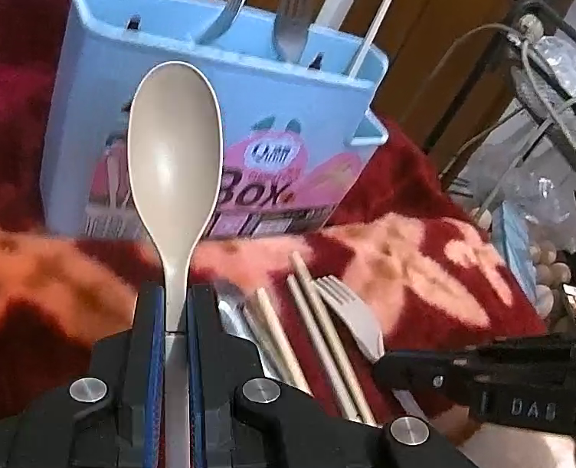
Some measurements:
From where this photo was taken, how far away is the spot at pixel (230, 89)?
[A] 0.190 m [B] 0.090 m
A

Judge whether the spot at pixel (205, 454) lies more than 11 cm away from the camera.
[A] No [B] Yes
A

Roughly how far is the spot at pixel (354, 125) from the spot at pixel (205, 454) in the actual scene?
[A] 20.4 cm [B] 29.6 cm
A

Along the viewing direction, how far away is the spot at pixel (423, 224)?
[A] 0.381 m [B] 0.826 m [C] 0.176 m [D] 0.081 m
A

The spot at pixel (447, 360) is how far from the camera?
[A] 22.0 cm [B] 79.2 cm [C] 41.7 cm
A

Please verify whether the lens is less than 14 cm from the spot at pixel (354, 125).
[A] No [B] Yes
A

